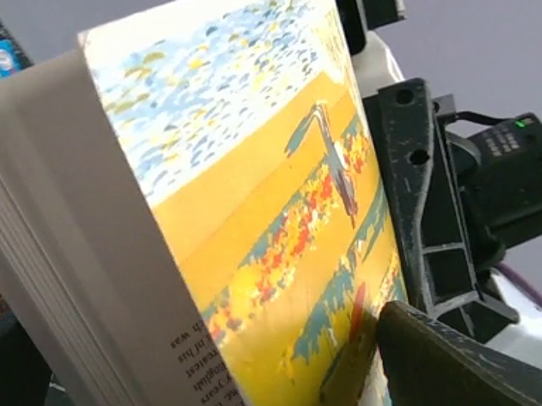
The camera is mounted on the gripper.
- spatial distance the book @ (192, 365) to the yellow cover @ (249, 224): 0.03 metres
- closer one (the yellow cover @ (249, 224), point (458, 48)): the yellow cover @ (249, 224)
- the book @ (192, 365) camera range: 0.09 metres
- real distance point (318, 85) to point (230, 331): 0.08 metres
- measured depth of point (531, 69): 0.66 metres
- range to point (318, 85): 0.14 metres
